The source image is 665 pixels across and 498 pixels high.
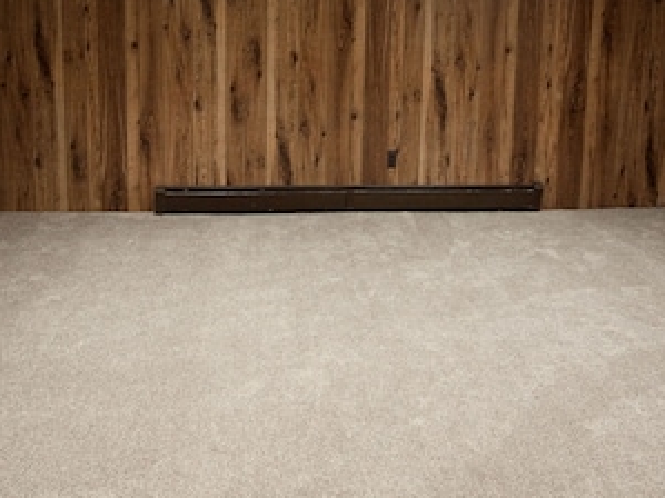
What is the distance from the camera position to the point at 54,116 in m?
5.73

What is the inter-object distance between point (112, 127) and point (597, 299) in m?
3.38

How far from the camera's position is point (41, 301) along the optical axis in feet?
13.6

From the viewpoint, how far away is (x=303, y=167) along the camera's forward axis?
19.6ft

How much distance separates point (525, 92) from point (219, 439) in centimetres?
397

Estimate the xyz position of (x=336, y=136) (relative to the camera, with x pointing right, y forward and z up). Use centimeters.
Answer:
(3, 596, 80)

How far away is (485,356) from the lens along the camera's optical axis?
3570 millimetres

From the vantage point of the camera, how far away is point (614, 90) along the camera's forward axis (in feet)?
19.9

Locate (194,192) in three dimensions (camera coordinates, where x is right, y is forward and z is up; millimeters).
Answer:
(-952, 5838, 395)

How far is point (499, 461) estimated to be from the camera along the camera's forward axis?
2.78 metres

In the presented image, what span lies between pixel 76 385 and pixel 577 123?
13.7ft

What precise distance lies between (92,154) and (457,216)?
255 centimetres

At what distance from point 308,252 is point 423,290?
902mm

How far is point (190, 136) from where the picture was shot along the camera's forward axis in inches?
230

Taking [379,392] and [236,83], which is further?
[236,83]

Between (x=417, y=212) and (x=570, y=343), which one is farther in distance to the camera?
(x=417, y=212)

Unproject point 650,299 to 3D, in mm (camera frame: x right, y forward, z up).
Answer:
(1583, 4299, -243)

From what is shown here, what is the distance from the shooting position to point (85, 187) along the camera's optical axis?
5873 millimetres

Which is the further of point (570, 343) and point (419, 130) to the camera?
point (419, 130)

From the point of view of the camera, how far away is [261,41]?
5.74m

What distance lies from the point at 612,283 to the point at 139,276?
8.23 ft
